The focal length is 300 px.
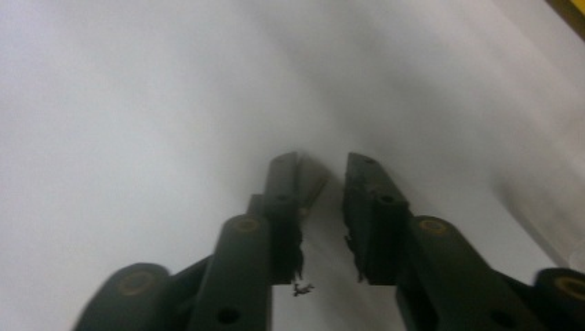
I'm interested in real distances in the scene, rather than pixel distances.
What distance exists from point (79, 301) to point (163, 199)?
0.163 feet

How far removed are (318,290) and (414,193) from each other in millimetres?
51

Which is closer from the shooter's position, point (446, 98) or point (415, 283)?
point (415, 283)

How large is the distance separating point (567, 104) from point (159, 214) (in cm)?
16.0

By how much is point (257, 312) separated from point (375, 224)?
0.117 feet

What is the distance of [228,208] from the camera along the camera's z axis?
0.113 metres

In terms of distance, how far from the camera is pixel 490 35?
11.3cm

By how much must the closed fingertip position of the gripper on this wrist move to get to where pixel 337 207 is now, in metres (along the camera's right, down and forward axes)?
(0.008, 0.009, 0.000)

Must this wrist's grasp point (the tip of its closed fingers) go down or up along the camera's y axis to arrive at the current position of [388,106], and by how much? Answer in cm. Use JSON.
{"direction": "up", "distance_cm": 2.9}

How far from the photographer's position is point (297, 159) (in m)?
0.113

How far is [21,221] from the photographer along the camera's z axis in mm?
112

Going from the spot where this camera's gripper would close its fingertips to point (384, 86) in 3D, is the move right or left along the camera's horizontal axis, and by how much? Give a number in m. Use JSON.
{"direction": "right", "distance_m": 0.026}

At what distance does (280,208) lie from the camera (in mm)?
75

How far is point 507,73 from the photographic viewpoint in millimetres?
113

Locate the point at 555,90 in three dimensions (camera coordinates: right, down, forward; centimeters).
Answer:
(10.0, -2.8, 11.3)

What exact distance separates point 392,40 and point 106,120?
112 millimetres

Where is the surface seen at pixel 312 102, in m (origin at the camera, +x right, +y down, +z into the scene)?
(0.008, -0.023, 0.113)

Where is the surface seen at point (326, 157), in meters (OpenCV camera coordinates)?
(0.013, -0.003, 0.113)

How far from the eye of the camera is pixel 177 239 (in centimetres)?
11.2

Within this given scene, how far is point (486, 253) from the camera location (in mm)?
113

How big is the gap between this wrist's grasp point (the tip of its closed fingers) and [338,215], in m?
0.015

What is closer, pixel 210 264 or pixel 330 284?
pixel 210 264

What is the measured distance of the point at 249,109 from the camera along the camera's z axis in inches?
4.45

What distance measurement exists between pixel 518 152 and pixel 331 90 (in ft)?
0.244
